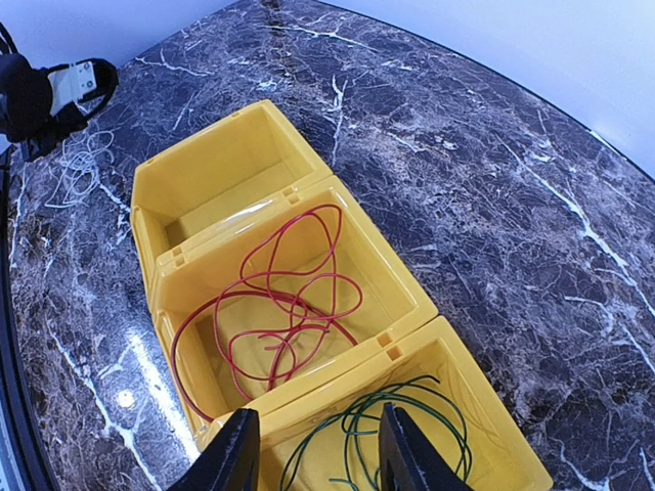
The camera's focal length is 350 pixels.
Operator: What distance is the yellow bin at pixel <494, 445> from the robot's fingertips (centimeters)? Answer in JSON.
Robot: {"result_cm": 13.2}
